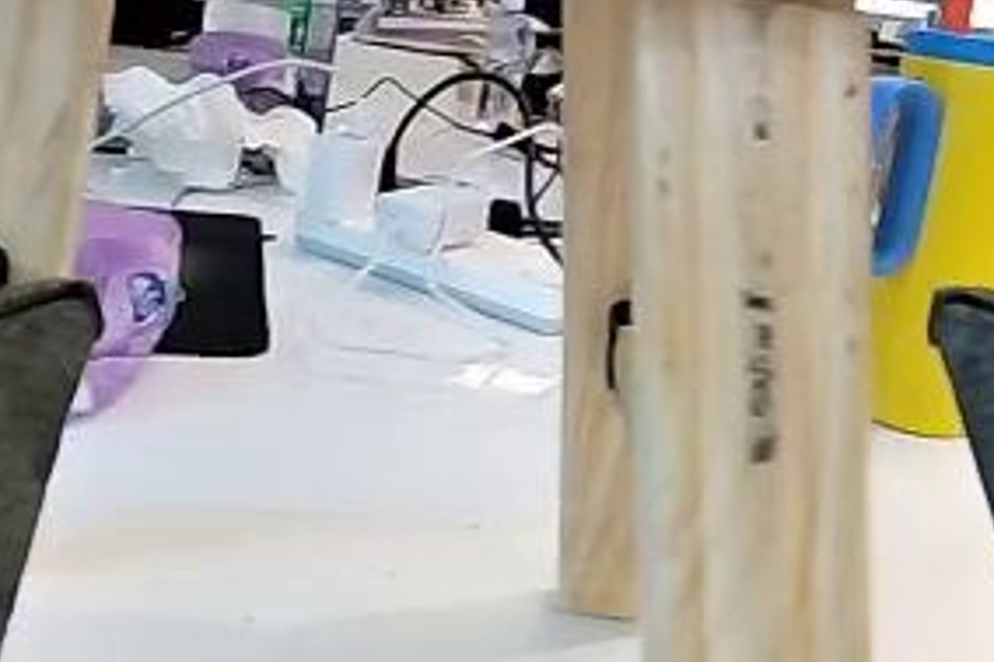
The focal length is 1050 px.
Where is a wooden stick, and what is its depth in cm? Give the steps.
Pixel: (747, 373)
Edge pixels: (638, 488), (862, 488)
Size in pixels = 862 - 638 = 224 px
Real size ≈ 3.6 cm
Depth = focal length · real size / size in pixels = 1050 · 3.6 / 224 = 16.9 cm
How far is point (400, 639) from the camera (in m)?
0.336
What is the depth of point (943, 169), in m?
0.531
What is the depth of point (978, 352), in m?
0.088
